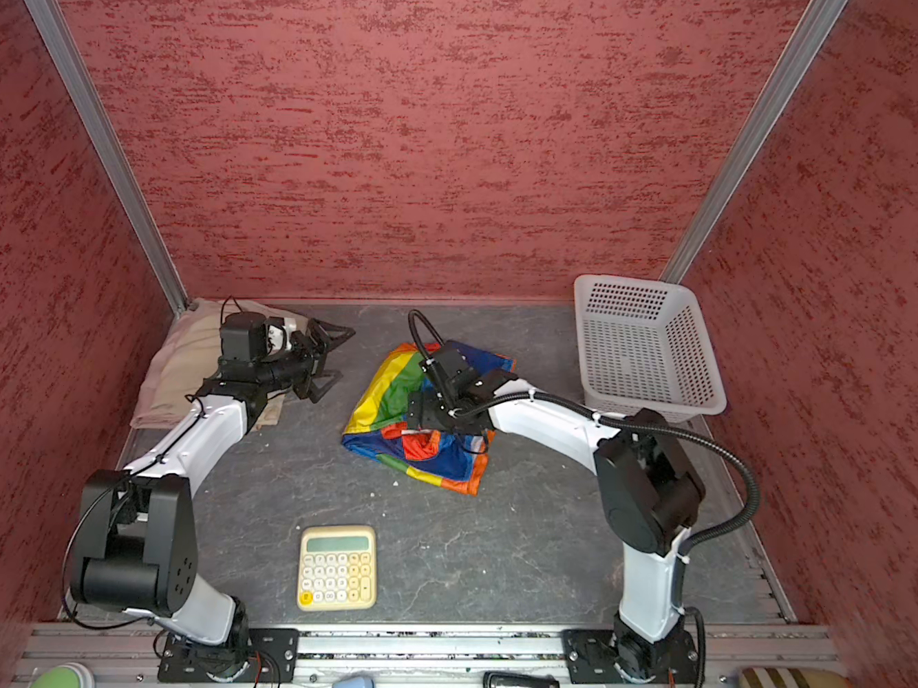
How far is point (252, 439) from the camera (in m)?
1.00
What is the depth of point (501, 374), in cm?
70.7
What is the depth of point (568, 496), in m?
0.93
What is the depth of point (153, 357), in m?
1.10
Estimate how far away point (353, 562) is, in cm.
82.3
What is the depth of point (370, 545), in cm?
84.4
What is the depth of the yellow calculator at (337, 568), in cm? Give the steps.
True span ≈ 12.9 cm
Opposite edges: (298, 568), (376, 568)
Span in the image = 376 − 298 = 78 px
Focal length ≈ 500 px
Distance = focal length × true span / span in the image = 500 × 12.9 / 78 = 82.7 cm
